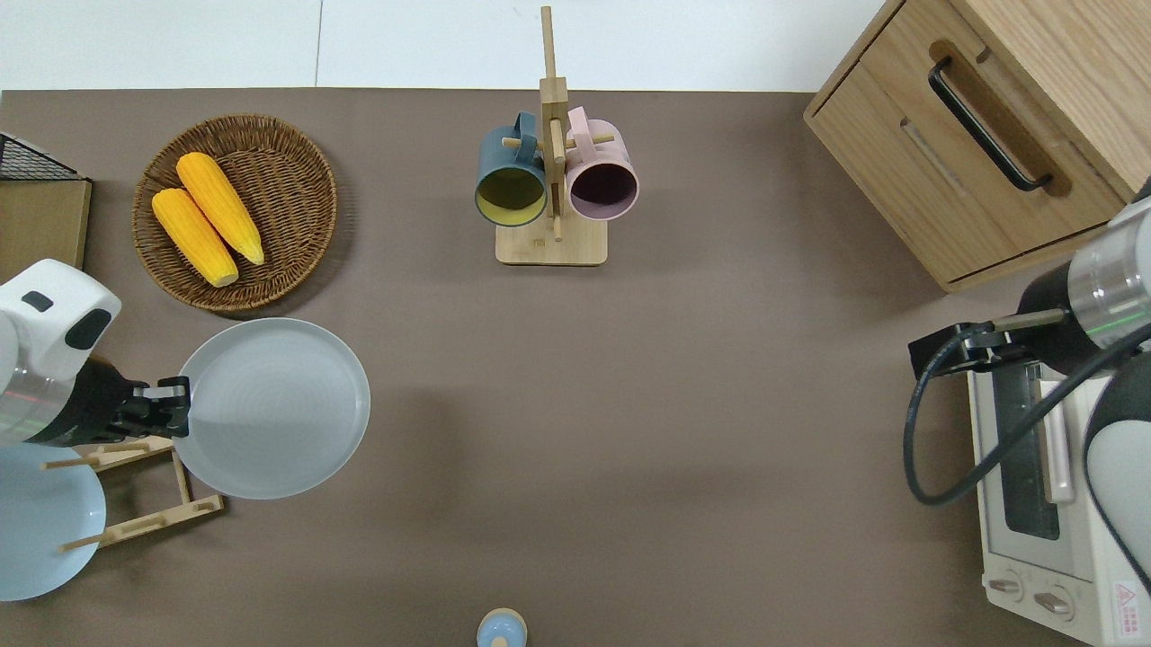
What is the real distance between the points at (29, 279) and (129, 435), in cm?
18.1
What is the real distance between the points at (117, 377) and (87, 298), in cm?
8.5
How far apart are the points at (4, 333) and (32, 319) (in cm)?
2.8
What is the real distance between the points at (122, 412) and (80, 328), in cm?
11.3
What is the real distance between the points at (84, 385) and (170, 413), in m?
0.093
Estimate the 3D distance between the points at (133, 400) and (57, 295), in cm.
10.8
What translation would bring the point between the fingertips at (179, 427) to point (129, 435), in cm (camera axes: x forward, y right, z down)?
-5.3, -1.0, -0.2
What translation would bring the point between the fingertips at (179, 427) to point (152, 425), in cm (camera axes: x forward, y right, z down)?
-6.6, 1.9, -1.3
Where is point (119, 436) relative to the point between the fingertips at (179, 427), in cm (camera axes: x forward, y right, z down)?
-7.1, -0.7, -0.4
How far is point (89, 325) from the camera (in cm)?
43.3
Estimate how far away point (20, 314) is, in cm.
41.5
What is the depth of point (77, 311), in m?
0.424
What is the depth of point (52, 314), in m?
0.420
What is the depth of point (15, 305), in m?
0.420
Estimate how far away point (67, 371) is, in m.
0.426
